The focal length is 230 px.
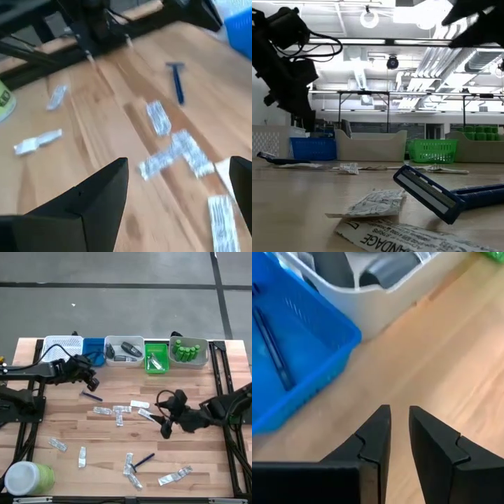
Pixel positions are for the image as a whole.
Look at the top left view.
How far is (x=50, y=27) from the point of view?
2.868 feet

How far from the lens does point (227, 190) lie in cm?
27.9

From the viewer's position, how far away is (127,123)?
41.3 centimetres

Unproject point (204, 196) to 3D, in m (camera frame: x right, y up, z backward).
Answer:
(0.103, -0.092, -0.284)

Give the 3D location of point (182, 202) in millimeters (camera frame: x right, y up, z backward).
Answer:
(74, -100, -289)

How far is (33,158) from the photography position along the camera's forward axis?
1.386 ft

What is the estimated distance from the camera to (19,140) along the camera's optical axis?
46.4 centimetres

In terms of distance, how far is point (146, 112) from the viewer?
0.414 metres

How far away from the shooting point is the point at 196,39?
1.737ft

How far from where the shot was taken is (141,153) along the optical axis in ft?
1.180

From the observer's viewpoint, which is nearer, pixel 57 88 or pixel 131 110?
pixel 131 110

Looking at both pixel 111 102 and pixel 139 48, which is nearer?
pixel 111 102

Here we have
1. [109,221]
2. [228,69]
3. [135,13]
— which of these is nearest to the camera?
[109,221]

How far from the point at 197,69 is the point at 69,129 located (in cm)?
28.0

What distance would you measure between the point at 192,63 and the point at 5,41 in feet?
1.341

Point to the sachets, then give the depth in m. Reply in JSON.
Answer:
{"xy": [185, 151], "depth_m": 0.335}

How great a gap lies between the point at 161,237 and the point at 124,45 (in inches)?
18.69

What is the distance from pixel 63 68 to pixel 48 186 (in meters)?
0.329
